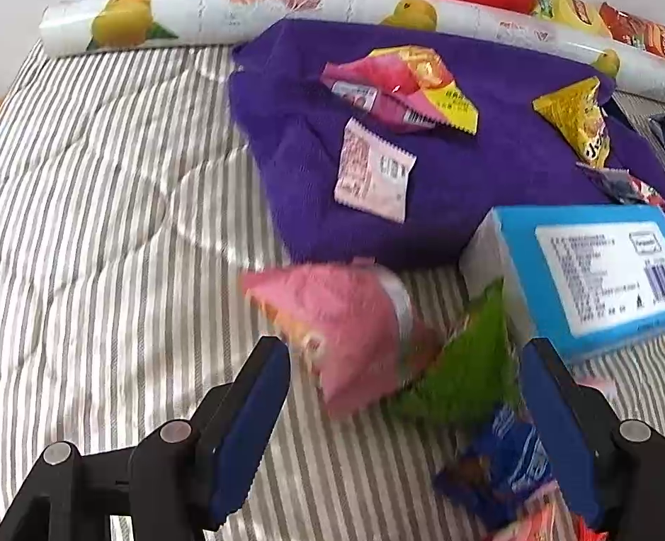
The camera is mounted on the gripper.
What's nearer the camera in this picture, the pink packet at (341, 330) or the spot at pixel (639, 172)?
pink packet at (341, 330)
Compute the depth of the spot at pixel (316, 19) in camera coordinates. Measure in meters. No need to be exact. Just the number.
0.31
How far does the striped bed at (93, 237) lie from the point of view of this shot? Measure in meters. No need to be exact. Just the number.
0.24
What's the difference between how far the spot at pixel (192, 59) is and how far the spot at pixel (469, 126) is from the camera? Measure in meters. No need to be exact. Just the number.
0.06
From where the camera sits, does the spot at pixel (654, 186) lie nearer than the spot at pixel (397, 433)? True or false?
False
